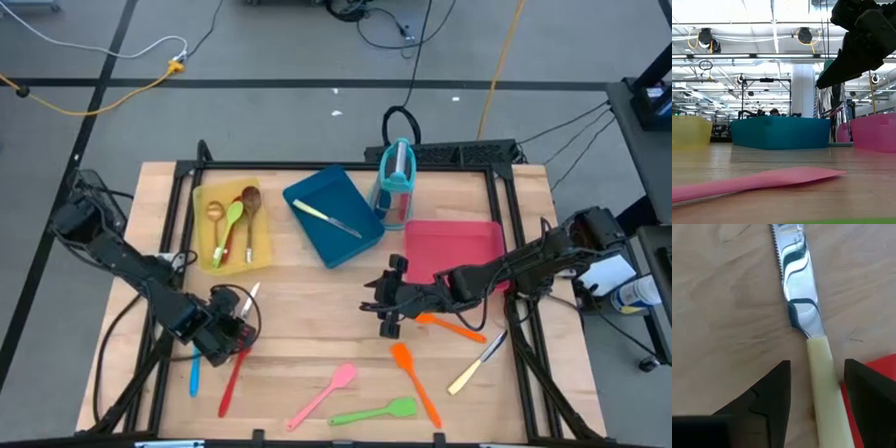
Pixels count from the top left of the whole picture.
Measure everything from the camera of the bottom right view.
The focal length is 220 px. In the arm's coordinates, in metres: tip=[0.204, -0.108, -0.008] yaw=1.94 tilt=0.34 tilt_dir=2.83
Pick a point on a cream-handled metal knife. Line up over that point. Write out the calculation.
Cream-handled metal knife: pixel (797, 266)
Where the gripper would land: (815, 366)
Gap right in the picture ≈ -0.008 m
Gap up in the picture ≈ 0.050 m
Picture right, in the arm's axes = (cos(yaw), sin(yaw)) = (cos(1.94), sin(1.94)) = (-0.361, 0.933)
Picture up, in the arm's axes = (-sin(yaw), cos(yaw)) = (-0.933, -0.361)
Move = gap right * picture right + gap up * picture up = -0.008 * (-0.361, 0.933) + 0.050 * (-0.933, -0.361) = (-0.044, -0.026) m
Target = tip + move = (0.204, -0.108) + (-0.044, -0.026) = (0.160, -0.134) m
Length of the move = sqrt((-0.044)^2 + (-0.026)^2) = 0.051 m
Already lined up (within 0.02 m)? 0.051 >= 0.02, so no
